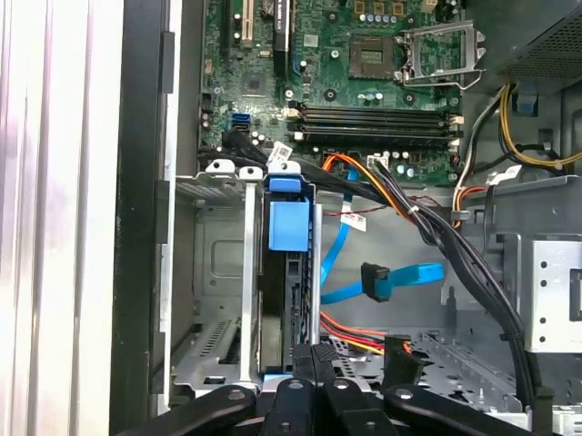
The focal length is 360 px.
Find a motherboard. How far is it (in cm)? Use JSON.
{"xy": [302, 74], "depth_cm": 33.6}
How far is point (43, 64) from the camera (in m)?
0.173
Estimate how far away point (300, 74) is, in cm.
33.6
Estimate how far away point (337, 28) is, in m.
0.338
